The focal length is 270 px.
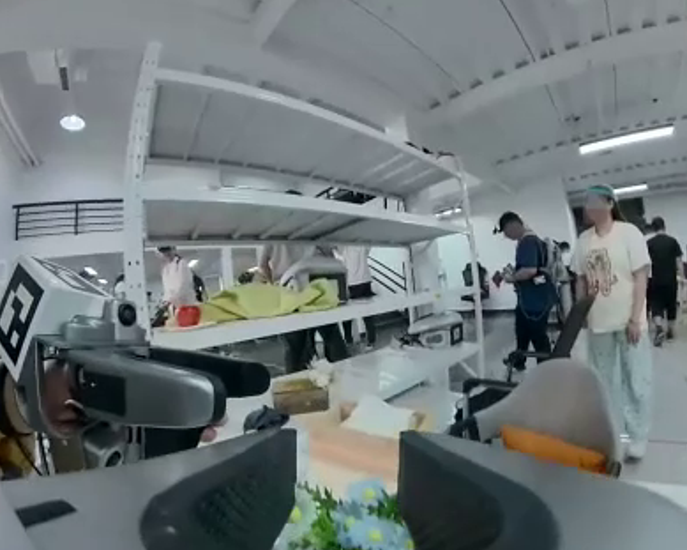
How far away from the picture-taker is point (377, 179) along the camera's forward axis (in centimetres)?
189.8

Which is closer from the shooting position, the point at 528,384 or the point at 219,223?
the point at 528,384

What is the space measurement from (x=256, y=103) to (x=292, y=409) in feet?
3.885

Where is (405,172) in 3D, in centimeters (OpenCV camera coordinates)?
(42.7, -71.7, 179.9)

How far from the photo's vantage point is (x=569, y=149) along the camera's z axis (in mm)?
3196

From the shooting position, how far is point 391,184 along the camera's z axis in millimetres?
2024

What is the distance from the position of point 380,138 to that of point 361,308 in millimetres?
884

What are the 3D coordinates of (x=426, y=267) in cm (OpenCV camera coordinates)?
(69.4, -6.5, 218.7)

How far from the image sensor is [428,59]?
1.917 metres

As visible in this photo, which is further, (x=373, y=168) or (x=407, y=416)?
(x=373, y=168)

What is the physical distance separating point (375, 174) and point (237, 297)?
4.240 ft

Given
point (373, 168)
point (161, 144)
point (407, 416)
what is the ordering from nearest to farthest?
point (407, 416), point (161, 144), point (373, 168)

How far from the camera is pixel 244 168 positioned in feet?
4.842

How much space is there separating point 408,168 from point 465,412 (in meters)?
1.511

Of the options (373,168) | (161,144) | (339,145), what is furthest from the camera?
(373,168)

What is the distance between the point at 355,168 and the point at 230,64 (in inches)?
45.28

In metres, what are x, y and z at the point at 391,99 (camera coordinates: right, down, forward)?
(0.450, -1.667, 2.318)

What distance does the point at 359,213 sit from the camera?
1149 millimetres

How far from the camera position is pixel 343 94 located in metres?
2.029

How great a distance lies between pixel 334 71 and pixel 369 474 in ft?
8.165

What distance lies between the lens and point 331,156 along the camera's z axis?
1494 millimetres

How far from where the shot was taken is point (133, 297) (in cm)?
59.2

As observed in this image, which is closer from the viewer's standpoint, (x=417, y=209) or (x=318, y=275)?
(x=318, y=275)
